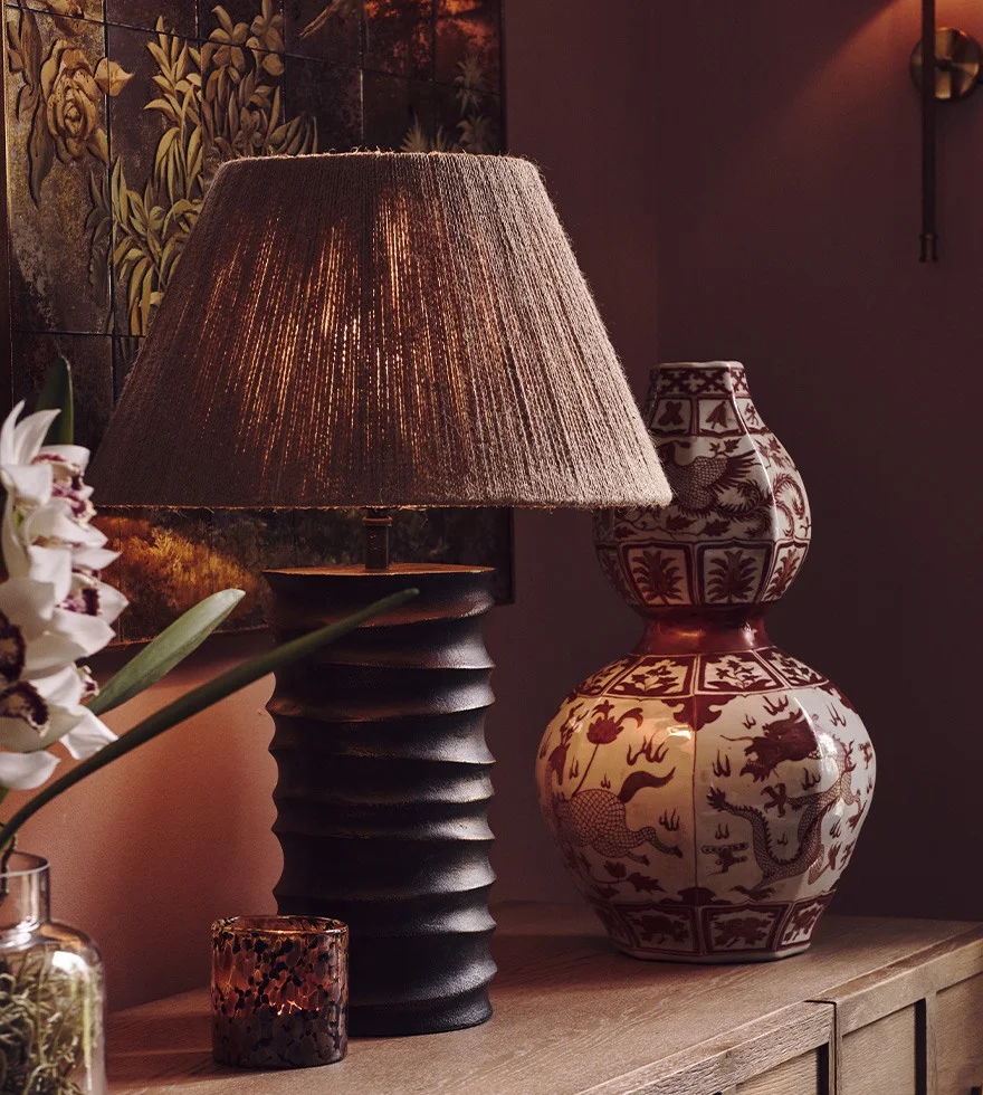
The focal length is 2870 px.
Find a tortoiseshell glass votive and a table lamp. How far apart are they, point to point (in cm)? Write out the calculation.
Tortoiseshell glass votive: pixel (279, 991), depth ≈ 185.6 cm
Table lamp: pixel (385, 420), depth ≈ 177.4 cm
Gap in the image plane ≈ 37.2 cm
Depth gap = 185.6 − 177.4 = 8.2 cm
Straight-line distance = √(gap in the image plane² + depth gap²) = √(37.2² + 8.2²) = 38.1 cm
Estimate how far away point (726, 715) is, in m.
2.11
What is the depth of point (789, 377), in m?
2.62
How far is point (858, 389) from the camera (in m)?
2.57
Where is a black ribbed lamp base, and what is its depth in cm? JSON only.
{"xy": [390, 790], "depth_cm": 190.5}
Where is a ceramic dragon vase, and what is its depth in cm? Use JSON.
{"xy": [707, 706], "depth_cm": 211.3}
